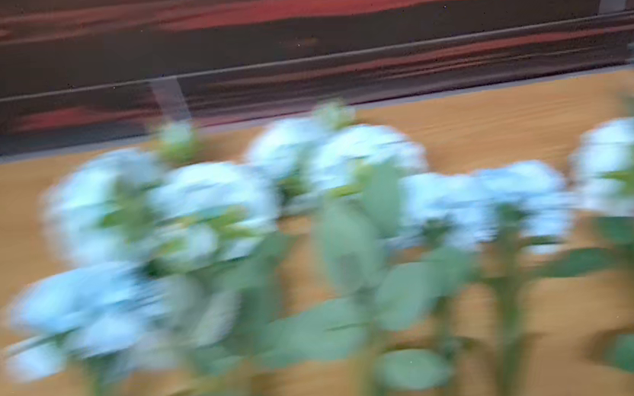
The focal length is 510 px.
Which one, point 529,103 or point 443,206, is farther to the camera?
point 529,103

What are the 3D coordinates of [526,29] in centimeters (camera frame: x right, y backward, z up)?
(21.2, -47.7, 15.9)

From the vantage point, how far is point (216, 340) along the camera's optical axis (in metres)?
0.289

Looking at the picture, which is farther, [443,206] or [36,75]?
[36,75]

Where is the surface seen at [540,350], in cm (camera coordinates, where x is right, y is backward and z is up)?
(13.2, -28.1, -8.4)

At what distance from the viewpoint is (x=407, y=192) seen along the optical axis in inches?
12.76

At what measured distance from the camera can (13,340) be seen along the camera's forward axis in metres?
0.373

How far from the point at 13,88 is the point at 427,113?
368 millimetres

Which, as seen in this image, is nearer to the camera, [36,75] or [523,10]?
[523,10]

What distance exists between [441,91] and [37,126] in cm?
38.5

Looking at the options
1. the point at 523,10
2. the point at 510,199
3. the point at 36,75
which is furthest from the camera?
the point at 36,75

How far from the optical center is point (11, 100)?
0.527 m

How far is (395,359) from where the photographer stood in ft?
0.859

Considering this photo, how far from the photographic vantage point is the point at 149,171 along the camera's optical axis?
0.380 m

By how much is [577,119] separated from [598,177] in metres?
0.134

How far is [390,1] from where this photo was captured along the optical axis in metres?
0.463

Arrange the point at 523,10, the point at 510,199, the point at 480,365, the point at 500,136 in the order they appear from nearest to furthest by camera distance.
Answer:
the point at 480,365 < the point at 510,199 < the point at 500,136 < the point at 523,10

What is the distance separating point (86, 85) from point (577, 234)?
1.452ft

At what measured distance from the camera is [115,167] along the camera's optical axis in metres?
0.374

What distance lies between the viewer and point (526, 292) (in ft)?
1.017

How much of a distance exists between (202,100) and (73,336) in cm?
26.9

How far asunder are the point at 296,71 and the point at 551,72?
0.879ft

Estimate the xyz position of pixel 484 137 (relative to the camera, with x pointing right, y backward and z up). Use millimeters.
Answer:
(152, -434, 50)
